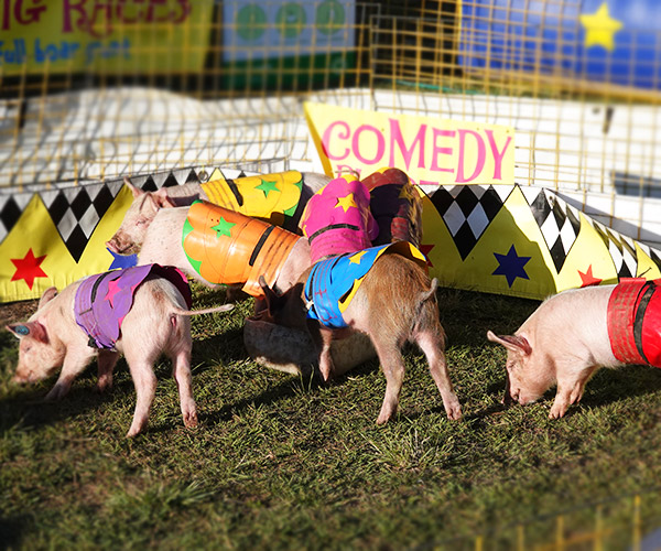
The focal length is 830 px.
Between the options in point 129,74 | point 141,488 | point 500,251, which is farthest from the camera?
point 500,251

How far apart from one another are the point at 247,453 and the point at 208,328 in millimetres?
1562

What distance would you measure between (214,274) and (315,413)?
126cm

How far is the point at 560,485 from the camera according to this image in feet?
9.89

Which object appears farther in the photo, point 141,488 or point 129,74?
point 141,488

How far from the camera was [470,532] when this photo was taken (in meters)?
2.71

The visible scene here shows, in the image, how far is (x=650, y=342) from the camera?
455 centimetres

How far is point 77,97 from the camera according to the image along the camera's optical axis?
2871 millimetres

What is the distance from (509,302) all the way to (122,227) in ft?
9.79

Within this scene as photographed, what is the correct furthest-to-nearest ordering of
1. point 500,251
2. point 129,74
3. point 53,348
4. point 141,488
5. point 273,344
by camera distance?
point 500,251, point 273,344, point 53,348, point 141,488, point 129,74

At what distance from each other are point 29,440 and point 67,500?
0.29m

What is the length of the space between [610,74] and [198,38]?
9.73ft

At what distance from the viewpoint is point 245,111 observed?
17.4 ft

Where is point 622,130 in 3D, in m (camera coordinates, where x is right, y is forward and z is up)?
(2.34, 6.62, 1.16)

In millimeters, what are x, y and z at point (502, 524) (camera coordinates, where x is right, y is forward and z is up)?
(568, 2721, -818)

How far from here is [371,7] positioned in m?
8.69

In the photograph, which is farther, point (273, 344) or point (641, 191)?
point (641, 191)

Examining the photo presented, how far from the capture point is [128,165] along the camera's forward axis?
5695 mm

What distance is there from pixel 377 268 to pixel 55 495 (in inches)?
87.8

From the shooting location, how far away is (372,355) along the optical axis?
18.5ft

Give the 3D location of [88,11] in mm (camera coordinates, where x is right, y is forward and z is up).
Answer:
(-821, 2807, 896)

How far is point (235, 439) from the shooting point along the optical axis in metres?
4.58
